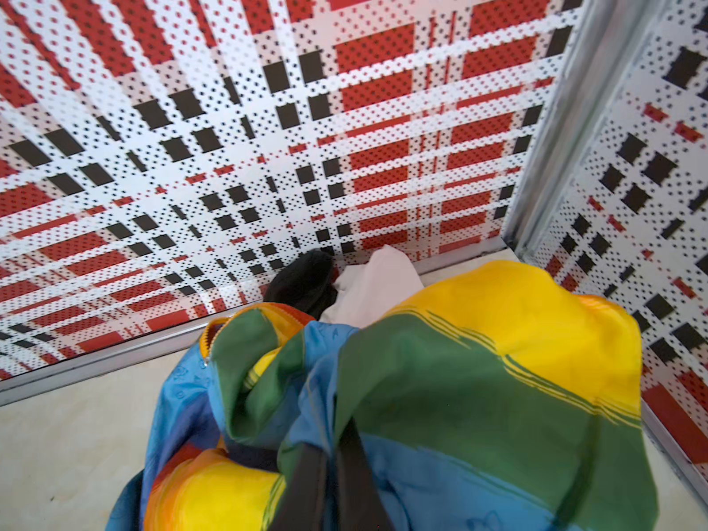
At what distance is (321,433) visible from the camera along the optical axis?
0.265ft

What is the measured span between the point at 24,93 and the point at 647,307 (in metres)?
0.59

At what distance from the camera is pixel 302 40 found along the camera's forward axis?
0.751 ft

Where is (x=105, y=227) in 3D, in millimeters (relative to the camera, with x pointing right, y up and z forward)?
(-277, 40, 310)

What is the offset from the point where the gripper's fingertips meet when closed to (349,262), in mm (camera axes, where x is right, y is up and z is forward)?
(-1, 54, 372)

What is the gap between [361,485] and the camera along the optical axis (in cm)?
6.3

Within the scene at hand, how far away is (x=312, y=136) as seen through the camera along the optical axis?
0.968 ft

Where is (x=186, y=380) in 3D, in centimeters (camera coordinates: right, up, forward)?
(-14.5, -9.3, 24.9)

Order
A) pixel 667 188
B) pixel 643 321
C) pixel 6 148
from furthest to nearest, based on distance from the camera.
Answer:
pixel 643 321 → pixel 667 188 → pixel 6 148

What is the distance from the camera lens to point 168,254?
1.205 ft

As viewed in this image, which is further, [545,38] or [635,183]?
[635,183]

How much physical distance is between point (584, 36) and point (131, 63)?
1.248ft

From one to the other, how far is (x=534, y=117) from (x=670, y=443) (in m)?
0.36

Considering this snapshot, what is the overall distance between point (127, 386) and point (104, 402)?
3.2 cm

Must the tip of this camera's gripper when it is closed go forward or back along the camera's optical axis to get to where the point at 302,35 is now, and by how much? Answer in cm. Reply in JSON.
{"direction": "forward", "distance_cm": 13.1}

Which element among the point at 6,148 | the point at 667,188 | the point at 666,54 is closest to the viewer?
the point at 6,148

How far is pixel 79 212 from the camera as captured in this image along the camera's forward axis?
288mm

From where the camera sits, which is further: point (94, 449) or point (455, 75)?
point (94, 449)

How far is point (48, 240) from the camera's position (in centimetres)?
30.0

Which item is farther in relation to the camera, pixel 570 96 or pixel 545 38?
pixel 570 96

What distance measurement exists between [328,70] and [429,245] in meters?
0.28

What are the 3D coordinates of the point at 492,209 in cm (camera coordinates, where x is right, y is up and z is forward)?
(19.5, 7.5, 43.6)

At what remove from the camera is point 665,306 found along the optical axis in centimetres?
31.2

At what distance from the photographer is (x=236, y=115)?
0.852 ft

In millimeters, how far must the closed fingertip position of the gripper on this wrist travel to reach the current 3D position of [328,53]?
259

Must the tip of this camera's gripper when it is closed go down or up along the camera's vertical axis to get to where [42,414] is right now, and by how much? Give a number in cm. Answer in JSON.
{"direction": "down", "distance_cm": 14.4}

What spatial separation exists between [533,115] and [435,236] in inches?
7.03
